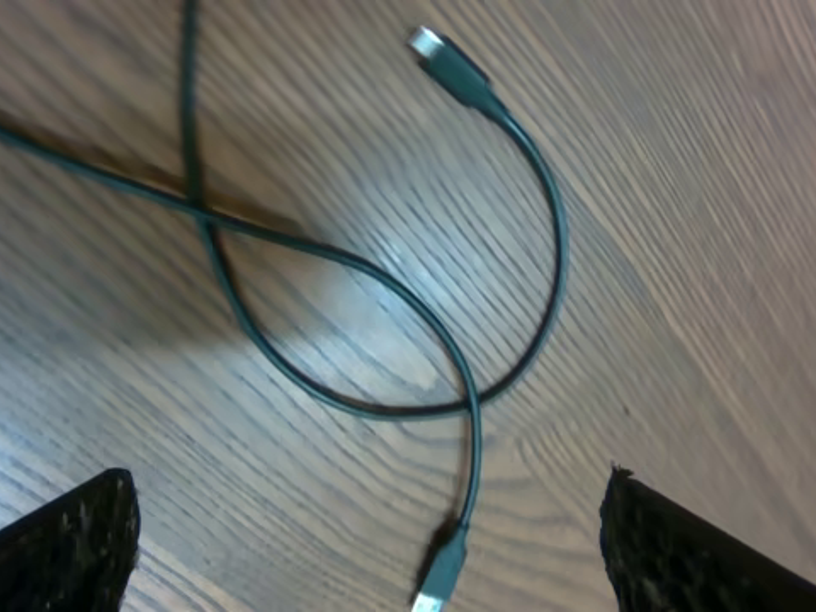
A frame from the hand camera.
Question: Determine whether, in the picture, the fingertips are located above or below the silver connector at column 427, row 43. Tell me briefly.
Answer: In the picture, the fingertips are below the silver connector at column 427, row 43.

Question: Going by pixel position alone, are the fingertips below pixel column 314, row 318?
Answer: Yes.

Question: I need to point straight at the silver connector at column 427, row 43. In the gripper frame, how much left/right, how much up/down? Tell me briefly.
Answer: The gripper should go 0.7 inches right and 2.8 inches up.

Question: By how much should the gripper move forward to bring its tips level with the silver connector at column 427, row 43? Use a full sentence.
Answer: The axial distance from the jaws to the silver connector at column 427, row 43 is 5.4 inches.

